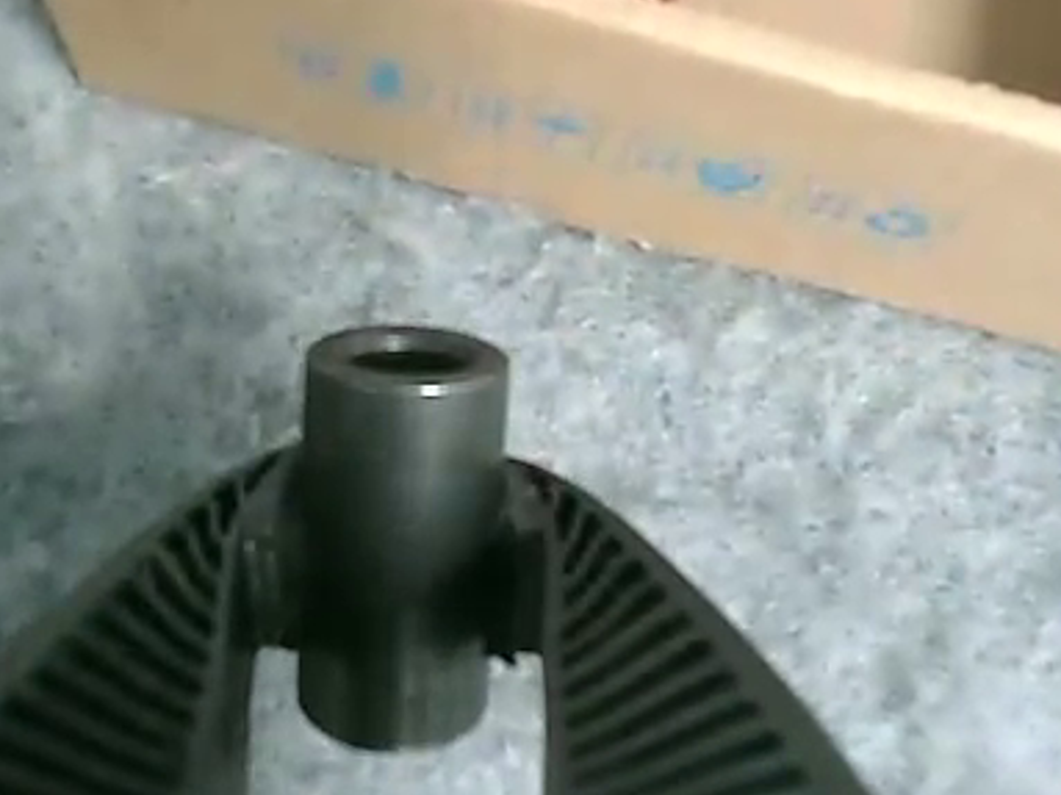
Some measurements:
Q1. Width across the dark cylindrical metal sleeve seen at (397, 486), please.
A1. 1.8 cm

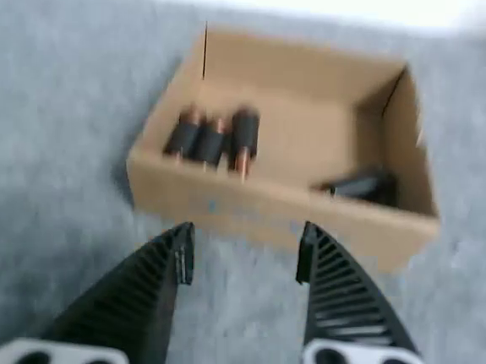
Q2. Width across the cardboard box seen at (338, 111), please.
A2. 15.2 cm

